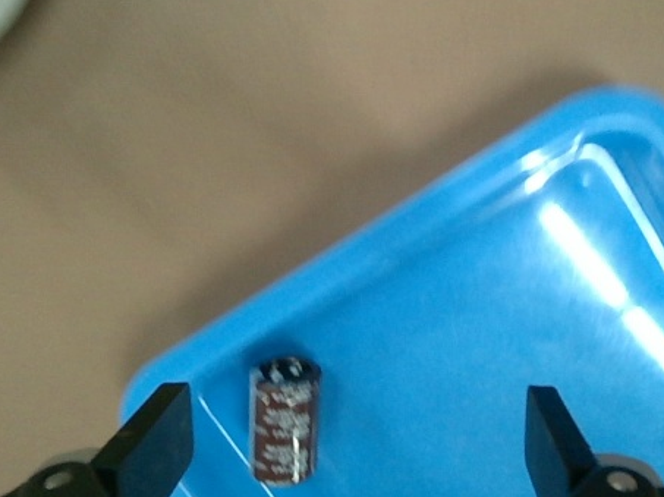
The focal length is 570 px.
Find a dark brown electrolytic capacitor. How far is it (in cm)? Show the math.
Pixel: (285, 420)
Edges: (285, 356), (285, 486)
Size in the image = 486 − 356 = 130 px
Real size ≈ 5.2 cm
Distance = focal length × real size / size in the image = 570 × 5.2 / 130 = 22.8 cm
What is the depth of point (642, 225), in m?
0.24
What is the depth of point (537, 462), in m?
0.14
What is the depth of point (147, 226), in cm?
24.9
